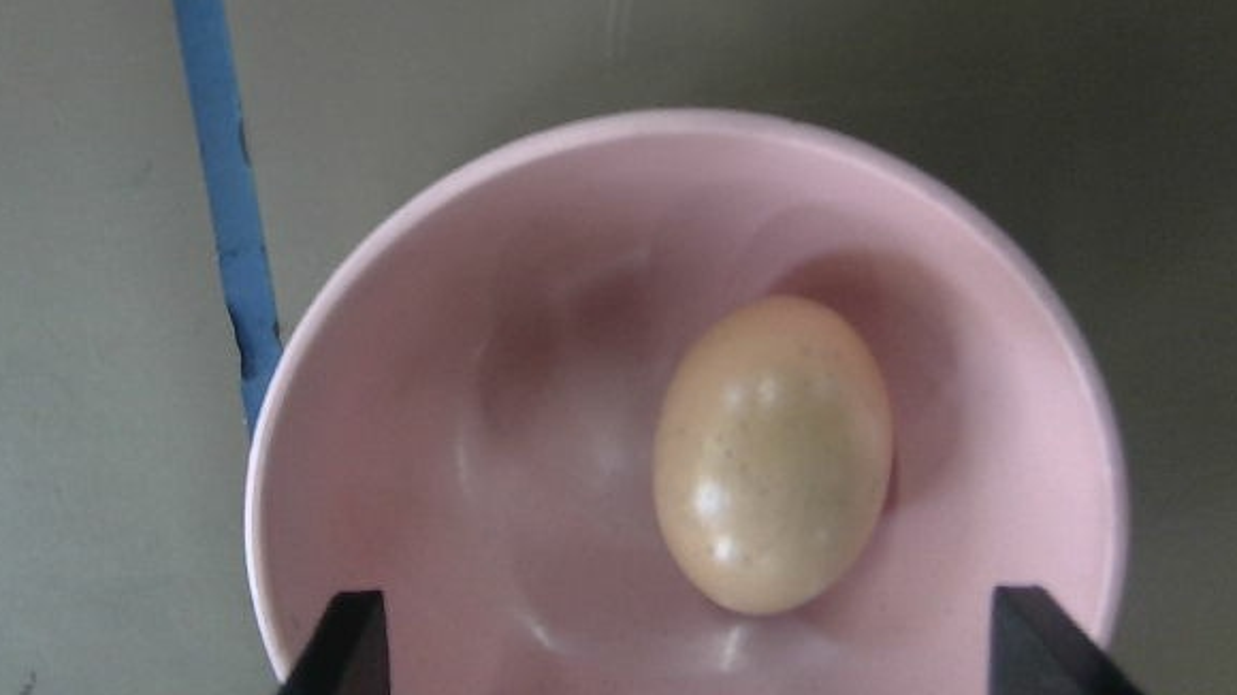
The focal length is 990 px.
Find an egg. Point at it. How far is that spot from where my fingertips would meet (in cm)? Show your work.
Where the fingertips would meet: pixel (681, 611), depth ~ 16.0 cm
Egg: pixel (773, 457), depth ~ 17.0 cm
Forward = object depth - fingertip depth = 17.0 - 16.0 = 1.0 cm
Right of the fingertips ~ 1.6 cm
Down from the fingertips ~ -2.3 cm
Total distance = sqrt(forward**2 + right**2 + down**2) = sqrt(1.0**2 + 1.6**2 + (-2.3)**2) = 3.0 cm
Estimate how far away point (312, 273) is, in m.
0.201
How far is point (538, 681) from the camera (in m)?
0.190
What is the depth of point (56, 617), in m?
0.217
